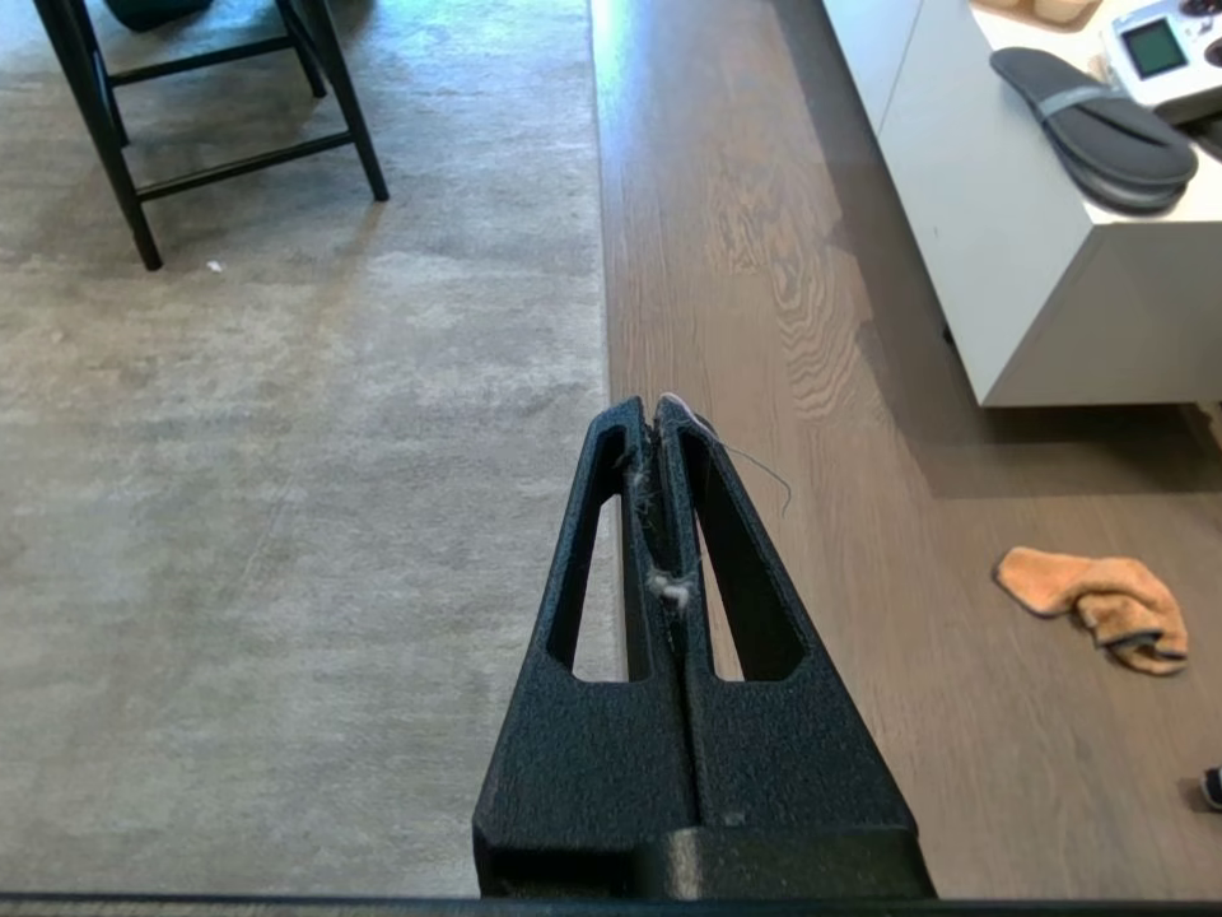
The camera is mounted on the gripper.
The orange cloth has a width of 10 centimeters.
Along the camera's viewing axis, the orange cloth is 100 centimeters out.
